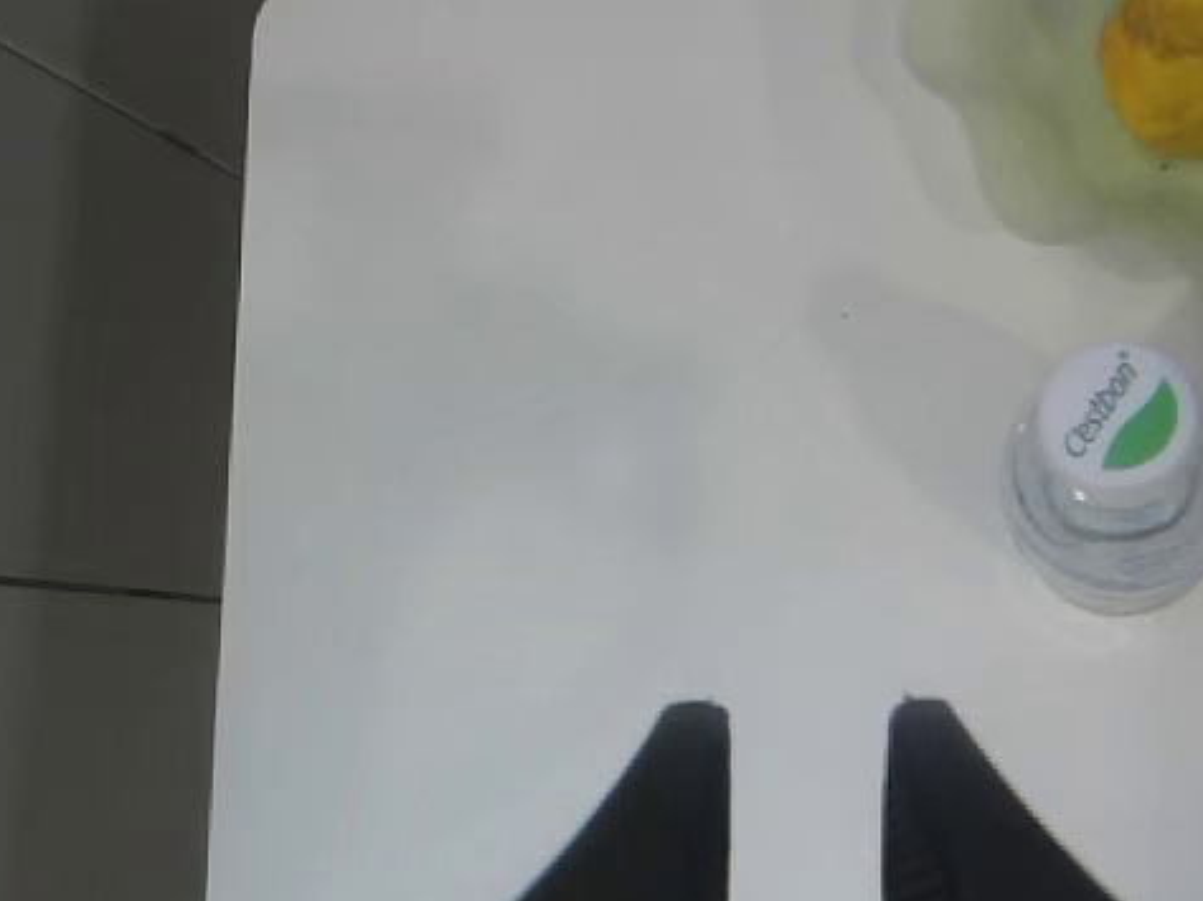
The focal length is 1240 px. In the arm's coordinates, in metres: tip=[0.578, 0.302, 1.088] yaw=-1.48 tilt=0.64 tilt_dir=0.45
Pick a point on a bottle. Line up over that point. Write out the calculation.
Bottle: at (1120, 486)
Going straight down, the gripper lands at: (1028, 761)
Offset right in the image ≈ 0.032 m
Offset up in the image ≈ 0.056 m
Image right, in the arm's axes = (cos(yaw), sin(yaw)) = (cos(-1.48), sin(-1.48)) = (0.091, -0.996)
Image up, in the arm's axes = (-sin(yaw), cos(yaw)) = (0.996, 0.091)
Move = offset right · image right + offset up · image up = 0.032 · (0.091, -0.996) + 0.056 · (0.996, 0.091) = (0.059, -0.027) m
Target = tip + move = (0.578, 0.302) + (0.059, -0.027) = (0.637, 0.275) m
Distance to move = √(0.059² + (-0.027)²) = 0.065 m
Lined up to begin with (within 0.02 m)? 0.065 ≥ 0.02, so no
